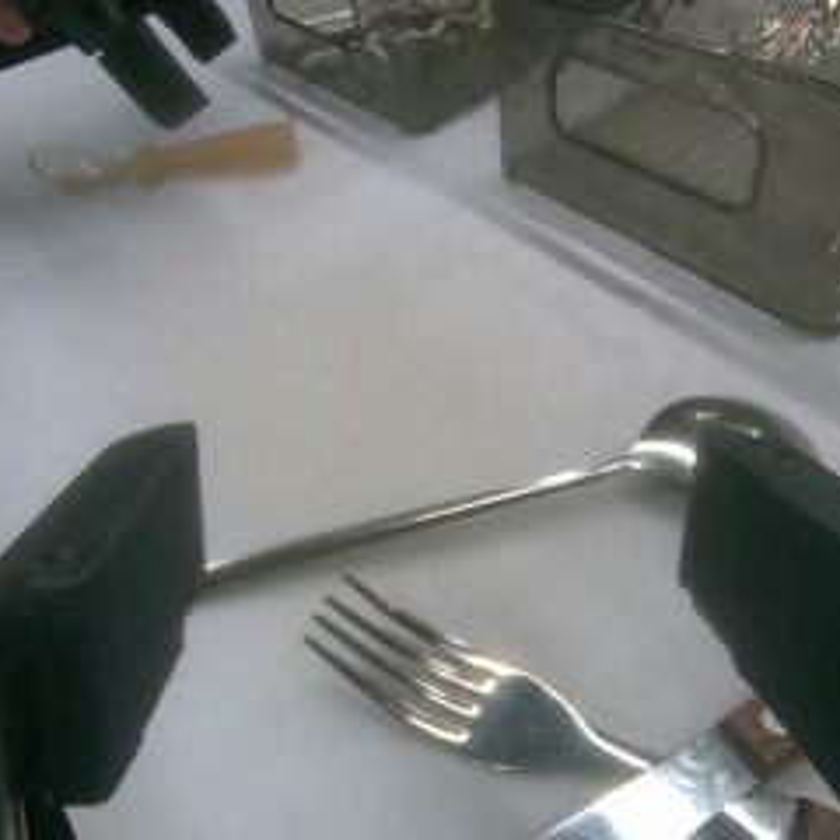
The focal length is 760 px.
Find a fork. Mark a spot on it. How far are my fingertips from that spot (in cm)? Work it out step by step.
Where the fingertips would meet: pixel (434, 465), depth ~ 11.2 cm
Fork: pixel (474, 701), depth ~ 17.6 cm
Ahead = object depth - fingertip depth = 17.6 - 11.2 = 6.4 cm
Right of the fingertips ~ 1.4 cm
Down from the fingertips ~ 5.8 cm
Total distance = sqrt(ahead**2 + right**2 + down**2) = sqrt(6.4**2 + 1.4**2 + 5.8**2) = 8.7 cm
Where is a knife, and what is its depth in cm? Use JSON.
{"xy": [698, 796], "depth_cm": 15.0}
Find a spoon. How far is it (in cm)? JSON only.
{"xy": [666, 449], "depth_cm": 20.4}
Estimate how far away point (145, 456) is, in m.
0.09
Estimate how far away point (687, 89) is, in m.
0.22
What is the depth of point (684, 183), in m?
0.24
